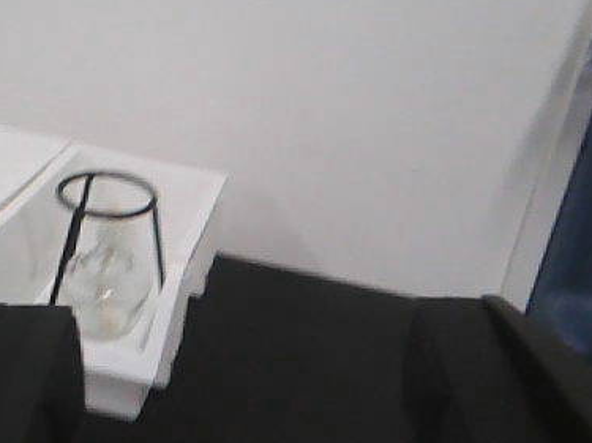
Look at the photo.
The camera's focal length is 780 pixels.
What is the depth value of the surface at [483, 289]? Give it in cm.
81
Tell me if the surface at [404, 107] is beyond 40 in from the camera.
no
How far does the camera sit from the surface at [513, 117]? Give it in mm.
736
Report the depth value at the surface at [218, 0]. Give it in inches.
28
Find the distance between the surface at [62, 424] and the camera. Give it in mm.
104
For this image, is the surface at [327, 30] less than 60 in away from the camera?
yes
